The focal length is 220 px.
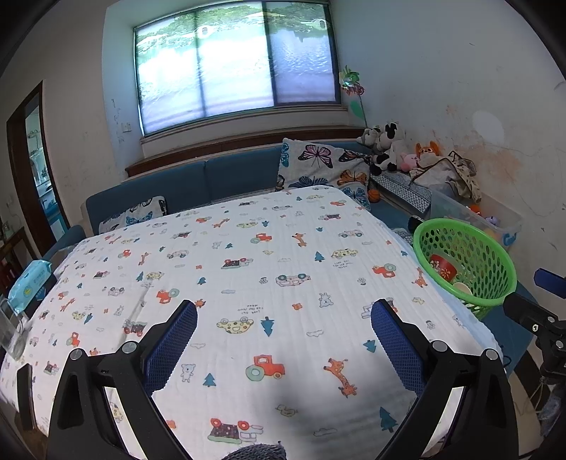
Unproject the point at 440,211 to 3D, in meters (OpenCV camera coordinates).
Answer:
(0.695, -0.129, 0.769)

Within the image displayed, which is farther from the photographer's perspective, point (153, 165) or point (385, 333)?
point (153, 165)

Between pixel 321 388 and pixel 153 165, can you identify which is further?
pixel 153 165

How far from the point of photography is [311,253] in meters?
0.40

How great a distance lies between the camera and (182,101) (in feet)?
5.34

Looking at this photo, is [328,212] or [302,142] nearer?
[328,212]

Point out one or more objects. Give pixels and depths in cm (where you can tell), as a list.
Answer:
- blue wet-wipe pack [30, 280]
- cartoon-print tablecloth [248, 283]: 34.3 cm
- clear glass [12, 329]
- blue sofa [212, 177]: 129.8 cm

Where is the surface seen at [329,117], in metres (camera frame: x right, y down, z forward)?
(0.469, -1.220, 1.873)

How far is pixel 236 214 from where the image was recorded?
57.6 centimetres

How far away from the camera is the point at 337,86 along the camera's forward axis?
1797mm

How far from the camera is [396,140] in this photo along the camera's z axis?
3.783 ft

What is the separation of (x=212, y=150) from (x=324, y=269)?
1477 mm

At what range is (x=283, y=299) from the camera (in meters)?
0.31

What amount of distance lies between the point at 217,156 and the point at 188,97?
987 millimetres

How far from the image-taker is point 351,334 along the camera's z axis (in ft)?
0.80

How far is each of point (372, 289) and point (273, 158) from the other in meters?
1.18

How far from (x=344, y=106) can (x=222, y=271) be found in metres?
2.18

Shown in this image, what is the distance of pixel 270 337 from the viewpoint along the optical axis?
0.26 m
